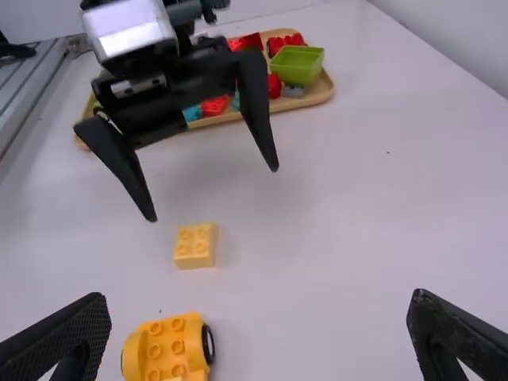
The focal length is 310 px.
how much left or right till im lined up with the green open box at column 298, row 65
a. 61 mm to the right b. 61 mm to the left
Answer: a
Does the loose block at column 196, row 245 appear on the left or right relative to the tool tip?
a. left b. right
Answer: a
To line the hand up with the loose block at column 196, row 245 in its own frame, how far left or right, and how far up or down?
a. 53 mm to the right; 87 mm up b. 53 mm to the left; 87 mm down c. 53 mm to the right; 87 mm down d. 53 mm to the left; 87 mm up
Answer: b
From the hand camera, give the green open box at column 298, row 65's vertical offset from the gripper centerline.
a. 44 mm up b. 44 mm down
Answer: a
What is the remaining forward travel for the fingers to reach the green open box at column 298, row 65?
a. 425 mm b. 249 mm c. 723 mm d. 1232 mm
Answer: a
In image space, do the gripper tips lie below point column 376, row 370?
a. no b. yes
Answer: a
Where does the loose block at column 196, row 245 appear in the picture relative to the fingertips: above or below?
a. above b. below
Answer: a
